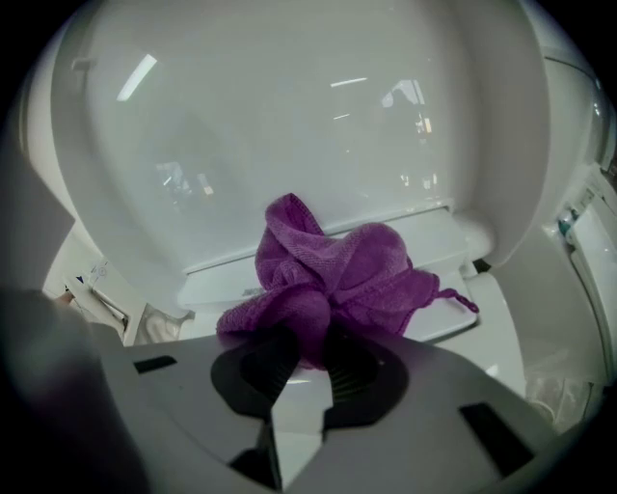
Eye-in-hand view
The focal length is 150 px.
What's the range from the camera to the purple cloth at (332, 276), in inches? 3.9in
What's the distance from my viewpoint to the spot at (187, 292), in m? 0.148m
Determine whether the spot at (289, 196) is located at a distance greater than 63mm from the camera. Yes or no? yes
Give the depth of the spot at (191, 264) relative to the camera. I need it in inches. 6.1in
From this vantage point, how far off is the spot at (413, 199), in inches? 3.8in
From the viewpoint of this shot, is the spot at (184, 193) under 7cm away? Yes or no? no
